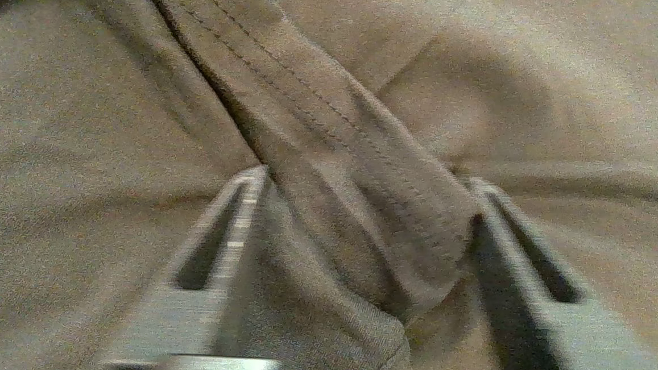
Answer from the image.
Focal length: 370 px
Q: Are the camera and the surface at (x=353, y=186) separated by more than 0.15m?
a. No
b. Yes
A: a
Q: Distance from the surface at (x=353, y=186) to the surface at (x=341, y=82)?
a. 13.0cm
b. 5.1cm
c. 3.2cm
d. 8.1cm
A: c
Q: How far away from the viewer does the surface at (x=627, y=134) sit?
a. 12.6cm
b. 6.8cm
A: a
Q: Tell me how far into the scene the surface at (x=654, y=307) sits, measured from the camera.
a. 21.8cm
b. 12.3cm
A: b
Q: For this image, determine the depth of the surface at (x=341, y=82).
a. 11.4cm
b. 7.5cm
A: a
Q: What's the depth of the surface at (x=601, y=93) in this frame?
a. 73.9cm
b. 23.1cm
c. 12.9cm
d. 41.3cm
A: c
